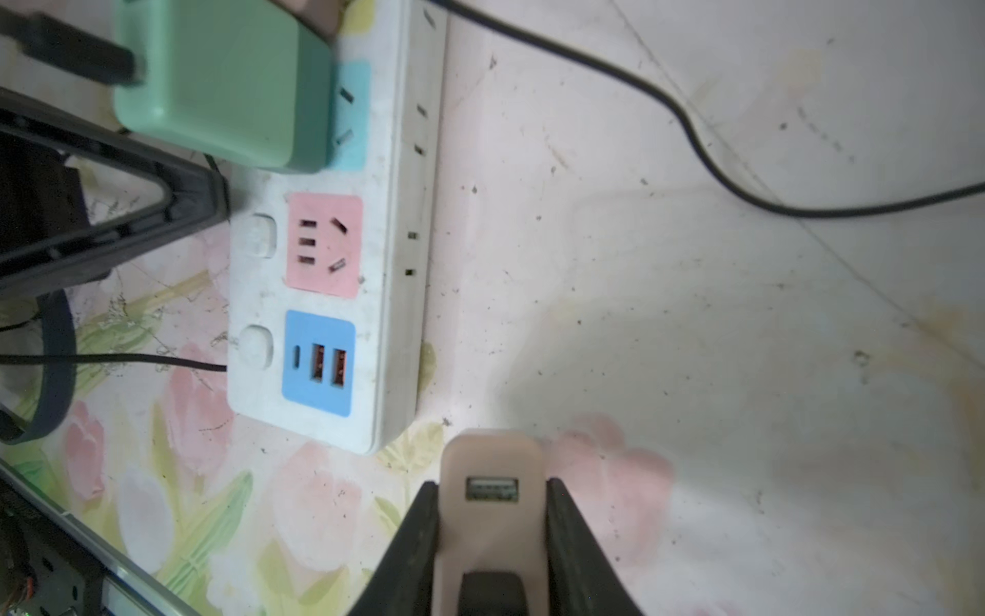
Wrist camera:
Query: Would a small pan to the left move the power strip closer to the edge of the picture?
Result: no
Query: Does hugging the right side of the frame give less or more clearance from the power strip than hugging the left side?
Result: more
Query: Would turning the camera left reduce the error in centring the mint-green plastic charger cube near (231,95)?
Result: yes
Query: In a NumPy image array indexed as img[row, col] with row 0 at the top, is the row index of the mint-green plastic charger cube near (231,95) smaller than that of the power strip?
Result: yes
